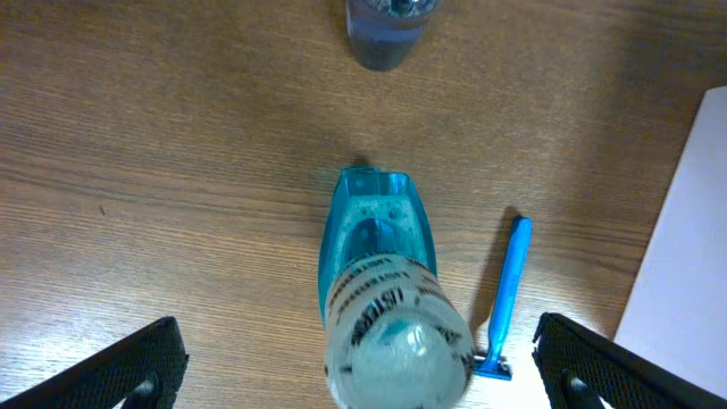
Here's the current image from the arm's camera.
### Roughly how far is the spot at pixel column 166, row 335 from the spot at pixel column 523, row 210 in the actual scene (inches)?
Around 9.0 inches.

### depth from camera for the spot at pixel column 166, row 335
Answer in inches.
Around 3.4 inches.

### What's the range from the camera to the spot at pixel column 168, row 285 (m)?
Around 0.244 meters.

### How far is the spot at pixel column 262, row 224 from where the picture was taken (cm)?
Around 24.3 centimeters.

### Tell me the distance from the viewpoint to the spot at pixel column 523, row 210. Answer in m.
Around 0.253 meters.

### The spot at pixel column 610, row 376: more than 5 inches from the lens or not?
No.

